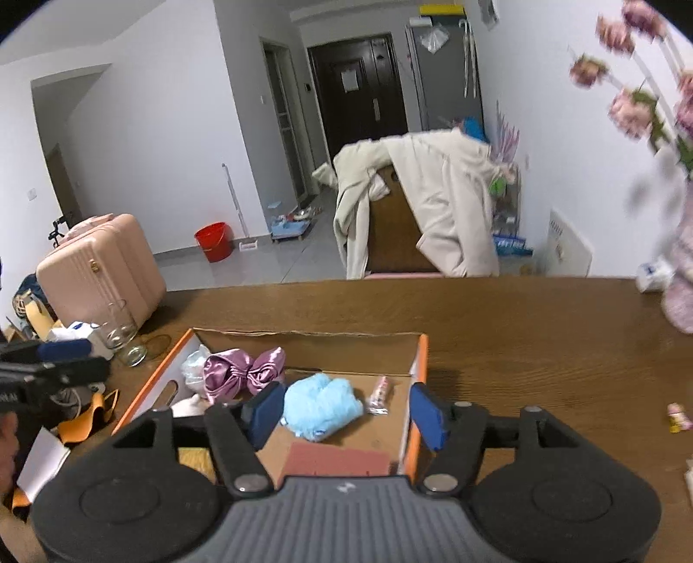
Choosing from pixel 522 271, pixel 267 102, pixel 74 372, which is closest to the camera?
pixel 74 372

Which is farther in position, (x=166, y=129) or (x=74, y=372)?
(x=166, y=129)

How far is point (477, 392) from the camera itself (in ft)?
1.16

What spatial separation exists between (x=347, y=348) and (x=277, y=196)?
300.9cm

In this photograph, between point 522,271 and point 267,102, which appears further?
point 267,102

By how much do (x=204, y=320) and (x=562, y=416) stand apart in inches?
24.26

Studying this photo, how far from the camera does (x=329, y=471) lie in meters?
0.27

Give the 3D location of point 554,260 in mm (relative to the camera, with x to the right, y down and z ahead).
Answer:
(896, -225, 1183)

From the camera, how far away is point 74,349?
8.56 inches

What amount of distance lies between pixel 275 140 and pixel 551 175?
273.7cm

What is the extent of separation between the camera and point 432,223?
3.163 feet

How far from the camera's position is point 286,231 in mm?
2852

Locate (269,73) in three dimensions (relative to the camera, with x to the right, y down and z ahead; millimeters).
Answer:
(-871, -2630, 2749)

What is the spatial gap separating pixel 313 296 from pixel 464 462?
1.763ft

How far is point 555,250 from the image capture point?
3.819ft

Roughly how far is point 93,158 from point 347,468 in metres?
4.21

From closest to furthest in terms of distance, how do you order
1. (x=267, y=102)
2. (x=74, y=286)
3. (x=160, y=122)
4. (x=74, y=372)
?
(x=74, y=372) < (x=74, y=286) < (x=160, y=122) < (x=267, y=102)

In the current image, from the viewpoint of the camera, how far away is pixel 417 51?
2018 mm

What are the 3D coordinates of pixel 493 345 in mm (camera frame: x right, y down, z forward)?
(197, 45, 408)

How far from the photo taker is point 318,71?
3631 millimetres

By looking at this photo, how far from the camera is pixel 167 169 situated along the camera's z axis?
258.3cm

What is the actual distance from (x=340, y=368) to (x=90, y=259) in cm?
53.3

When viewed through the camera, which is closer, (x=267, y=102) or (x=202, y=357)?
(x=202, y=357)
